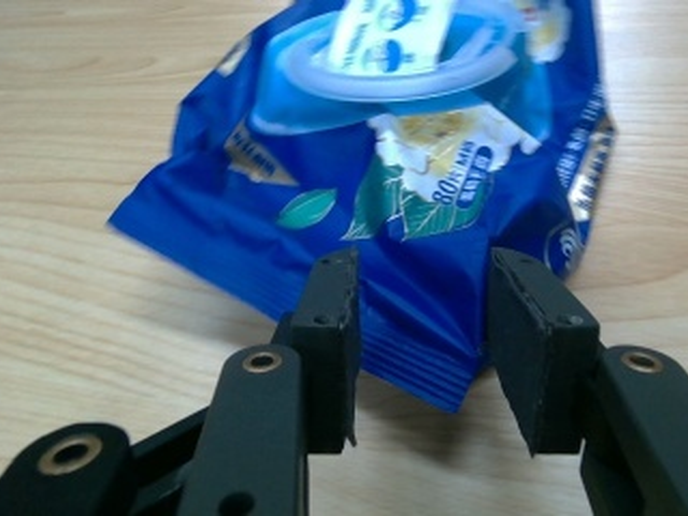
Roughly how much farther back than the spot at pixel (484, 233) is the spot at pixel (99, 158), in centimetres? Digits only. 13.0
I wonder if the spot at pixel (164, 177) is further away from the camera than the spot at pixel (441, 72). Yes.
depth from camera for the spot at pixel (351, 291)
Report lengths in centimetres. Digits only. 8.4
Compute the depth of the spot at pixel (514, 239) in camera coordinates. Report lengths in centimetres. Digits only. 10.4
In three-dimensional space, how far apart are the spot at pixel (441, 72) and the spot at pixel (119, 375), in centimetres? Digits only. 13.8
Quick one: depth of the spot at pixel (119, 375), in centimetres? Digits only. 15.5
